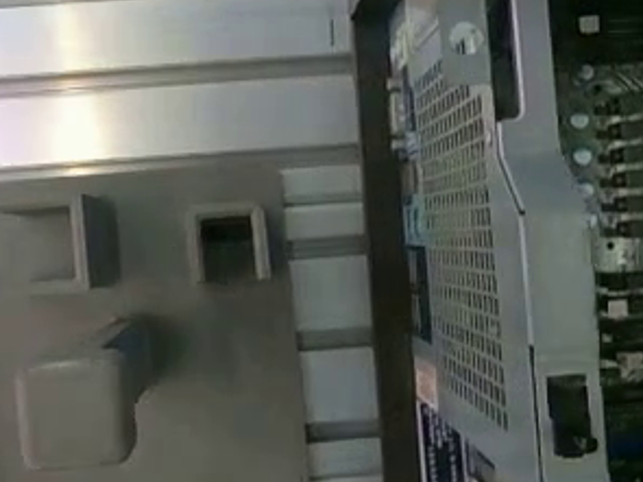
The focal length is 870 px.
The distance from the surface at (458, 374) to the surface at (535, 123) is 10 centimeters.
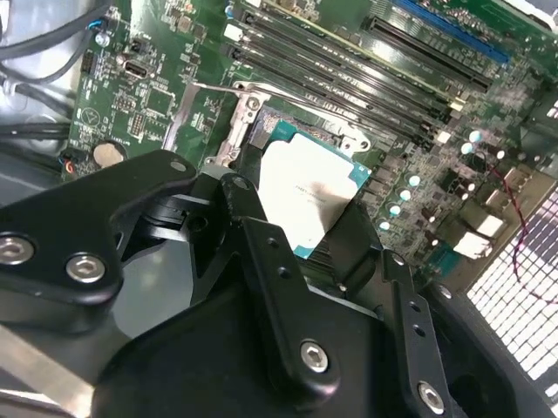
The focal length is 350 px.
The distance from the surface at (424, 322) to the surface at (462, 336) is 2 centimeters.
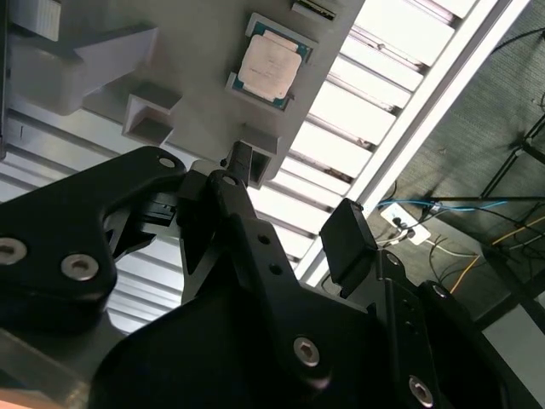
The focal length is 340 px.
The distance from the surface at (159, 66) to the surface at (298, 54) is 12 centimeters.
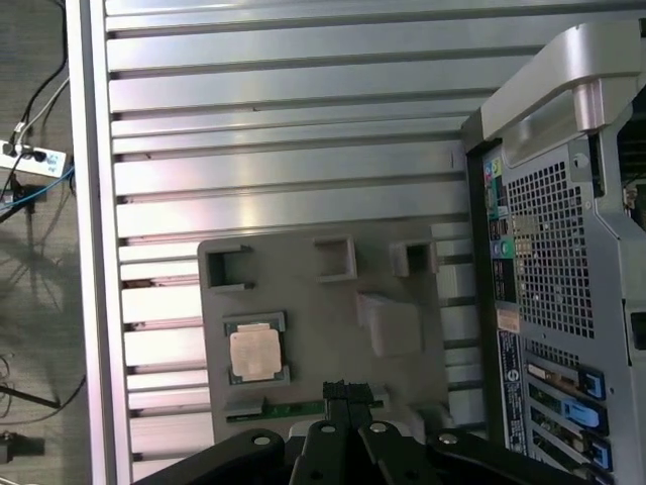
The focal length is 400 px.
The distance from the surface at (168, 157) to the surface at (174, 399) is 23 centimeters.
